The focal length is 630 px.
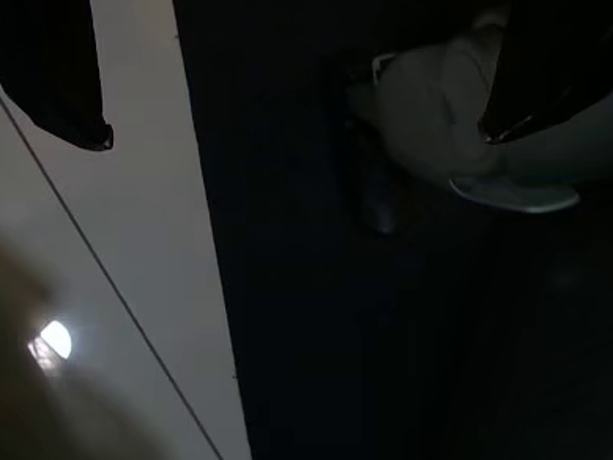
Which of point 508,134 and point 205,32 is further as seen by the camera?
point 205,32

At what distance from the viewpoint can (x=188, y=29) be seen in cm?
60.2

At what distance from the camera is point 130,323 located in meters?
0.612

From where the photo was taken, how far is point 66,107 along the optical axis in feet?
0.295

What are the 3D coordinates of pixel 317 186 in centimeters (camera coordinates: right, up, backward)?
(1.1, 4.2, -62.7)

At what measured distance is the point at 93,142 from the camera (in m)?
0.103

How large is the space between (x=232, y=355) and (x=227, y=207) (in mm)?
150

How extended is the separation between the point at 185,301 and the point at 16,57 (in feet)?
1.831

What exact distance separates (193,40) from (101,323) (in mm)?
293

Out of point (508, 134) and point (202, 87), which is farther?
point (202, 87)

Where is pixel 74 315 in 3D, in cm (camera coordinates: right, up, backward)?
(-22.7, -8.5, -60.0)

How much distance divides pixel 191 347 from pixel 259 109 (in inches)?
9.72

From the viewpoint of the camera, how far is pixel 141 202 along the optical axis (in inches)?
23.62

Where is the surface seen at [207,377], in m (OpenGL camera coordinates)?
(-0.100, -0.150, -0.632)

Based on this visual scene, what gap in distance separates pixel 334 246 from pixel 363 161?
8.9cm

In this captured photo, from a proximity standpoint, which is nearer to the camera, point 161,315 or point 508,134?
point 508,134

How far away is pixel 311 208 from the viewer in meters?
0.628

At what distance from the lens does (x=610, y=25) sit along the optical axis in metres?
0.082

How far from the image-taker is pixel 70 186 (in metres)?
0.587

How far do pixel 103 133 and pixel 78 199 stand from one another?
20.42 inches

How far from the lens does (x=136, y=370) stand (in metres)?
0.620
